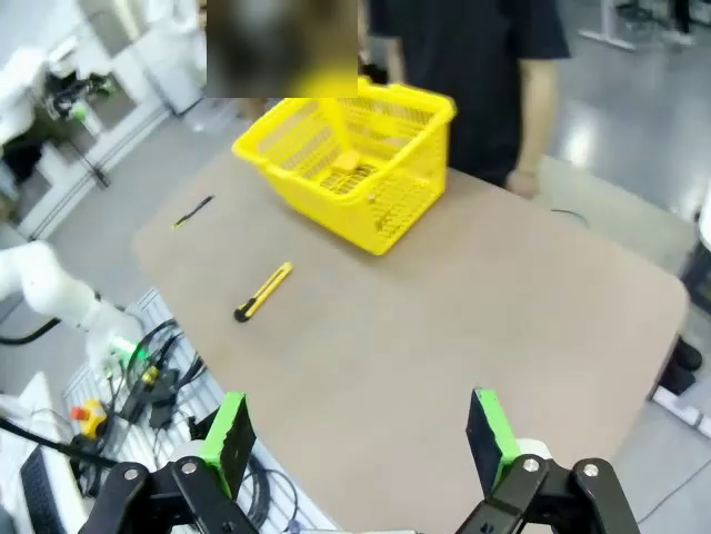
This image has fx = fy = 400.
From the camera's point of view, is the surface at 59,219 more than 5000 mm away? Answer yes or no.
No
how far is it the surface at 302,254 to the surface at 446,336
329 mm
Please tell me the depth of the surface at 249,493 as seen from the camera.
Roughly 681 mm from the viewpoint.
Is it the surface at 446,336 or the surface at 278,337 that's closer to the camera?
the surface at 446,336
From where this photo was taken, how far away is the surface at 309,358?
The camera is 638 mm from the surface at 309,358.
What depth would a depth sensor at the camera report for the surface at 587,134?
Maybe 1923 mm.
What distance separates the surface at 59,219 from the surface at 587,134?
roughly 4724 mm
Based on this photo, what's the distance between the surface at 249,493 and the surface at 309,358?
I'd say 312 mm.
